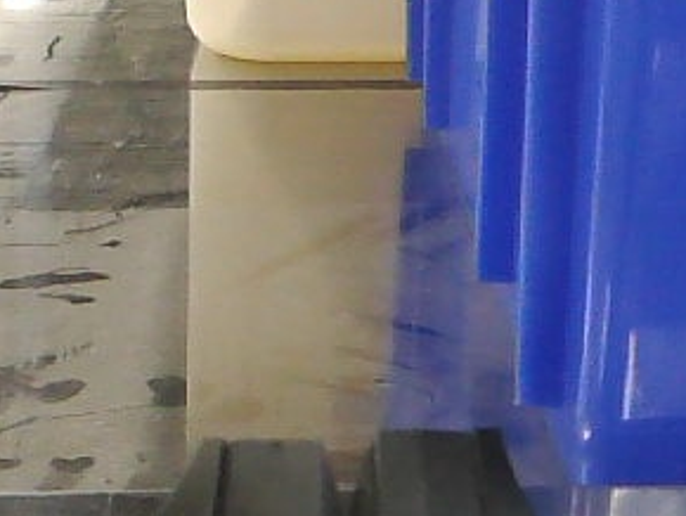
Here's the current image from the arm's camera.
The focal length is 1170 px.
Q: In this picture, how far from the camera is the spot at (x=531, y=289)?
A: Approximately 255 millimetres
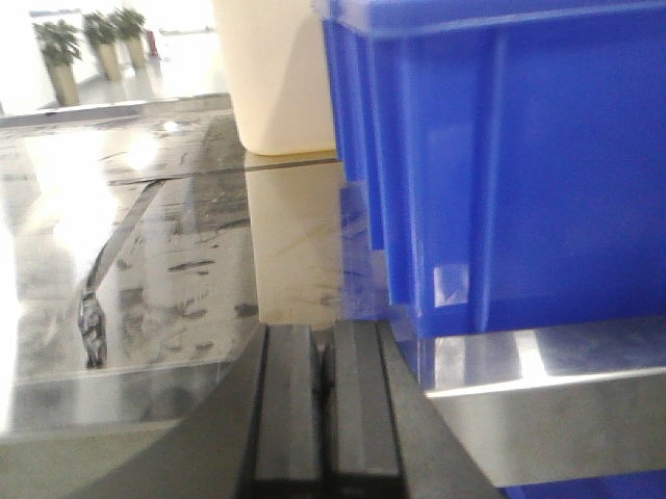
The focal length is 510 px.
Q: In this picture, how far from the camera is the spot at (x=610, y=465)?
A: Approximately 228 millimetres
